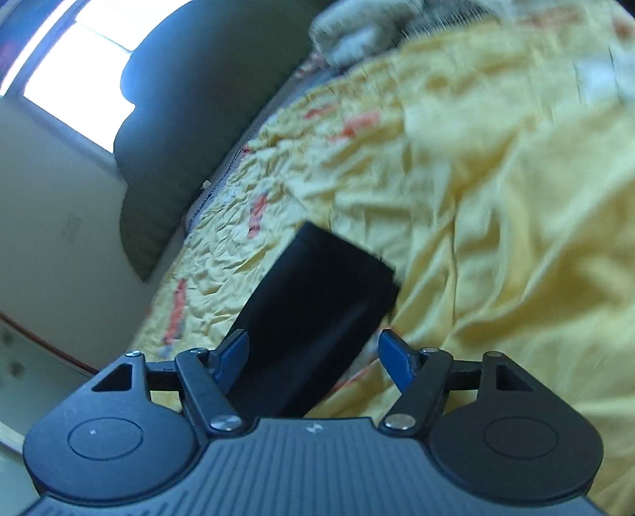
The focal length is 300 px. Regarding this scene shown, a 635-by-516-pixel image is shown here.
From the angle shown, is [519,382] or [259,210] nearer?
[519,382]

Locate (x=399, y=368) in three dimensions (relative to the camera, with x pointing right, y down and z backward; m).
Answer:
(0.031, 0.037, -0.100)

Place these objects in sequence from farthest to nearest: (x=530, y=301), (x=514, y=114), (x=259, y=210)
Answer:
(x=259, y=210) > (x=514, y=114) > (x=530, y=301)

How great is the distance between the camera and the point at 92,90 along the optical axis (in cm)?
109.1

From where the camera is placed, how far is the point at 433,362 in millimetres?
85

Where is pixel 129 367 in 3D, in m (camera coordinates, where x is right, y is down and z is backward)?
(-0.058, 0.031, -0.076)

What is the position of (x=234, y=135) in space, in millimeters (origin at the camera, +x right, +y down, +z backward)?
(-432, -710, -1463)

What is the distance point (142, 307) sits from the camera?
151.2 cm

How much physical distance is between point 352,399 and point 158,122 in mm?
1603

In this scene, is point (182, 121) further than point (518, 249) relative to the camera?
Yes

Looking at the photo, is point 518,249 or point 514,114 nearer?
point 518,249

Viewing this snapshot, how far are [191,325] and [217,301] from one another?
9.6 cm

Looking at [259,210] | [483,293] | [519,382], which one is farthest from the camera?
[259,210]

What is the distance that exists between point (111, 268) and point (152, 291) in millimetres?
278

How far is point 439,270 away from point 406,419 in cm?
11.4

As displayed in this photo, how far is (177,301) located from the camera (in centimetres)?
61.0

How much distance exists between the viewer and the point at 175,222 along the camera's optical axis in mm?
1457

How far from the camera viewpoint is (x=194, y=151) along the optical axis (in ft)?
4.568

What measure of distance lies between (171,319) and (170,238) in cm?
103.7

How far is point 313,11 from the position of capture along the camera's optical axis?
139.2cm

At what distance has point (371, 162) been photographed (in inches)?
9.90

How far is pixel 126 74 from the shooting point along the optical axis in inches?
43.06

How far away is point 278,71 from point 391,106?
1.512 meters
